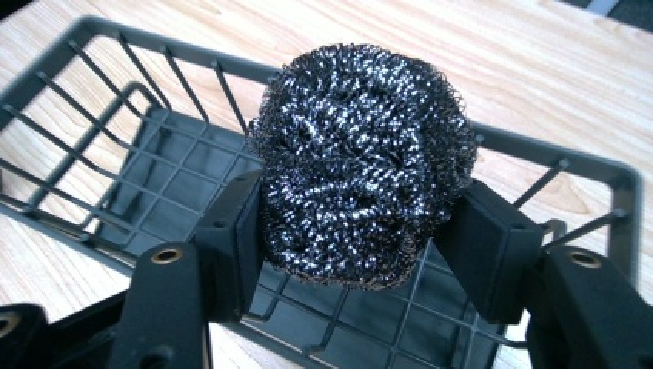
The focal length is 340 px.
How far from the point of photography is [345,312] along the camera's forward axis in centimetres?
16.6

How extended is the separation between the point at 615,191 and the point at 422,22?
0.225m

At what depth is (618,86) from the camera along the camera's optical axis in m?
0.237

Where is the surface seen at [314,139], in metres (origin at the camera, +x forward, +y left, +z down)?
(0.074, 0.002, -0.010)

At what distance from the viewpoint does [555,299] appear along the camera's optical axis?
60mm

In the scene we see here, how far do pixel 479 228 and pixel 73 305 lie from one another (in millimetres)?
233

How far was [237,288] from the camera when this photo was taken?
72mm

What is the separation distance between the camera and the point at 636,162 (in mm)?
211

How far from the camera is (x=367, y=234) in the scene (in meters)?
0.073

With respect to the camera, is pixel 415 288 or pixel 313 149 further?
pixel 415 288

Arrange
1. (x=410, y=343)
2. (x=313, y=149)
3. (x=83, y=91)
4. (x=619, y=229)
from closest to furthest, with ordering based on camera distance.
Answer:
1. (x=313, y=149)
2. (x=619, y=229)
3. (x=410, y=343)
4. (x=83, y=91)

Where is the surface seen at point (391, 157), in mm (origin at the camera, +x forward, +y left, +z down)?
(72, -14, -6)

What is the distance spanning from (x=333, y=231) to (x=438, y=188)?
0.083ft

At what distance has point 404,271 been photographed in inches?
3.10

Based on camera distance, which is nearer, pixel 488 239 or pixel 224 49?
pixel 488 239

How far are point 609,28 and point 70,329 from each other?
0.365 metres

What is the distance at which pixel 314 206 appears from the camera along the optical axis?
74 mm
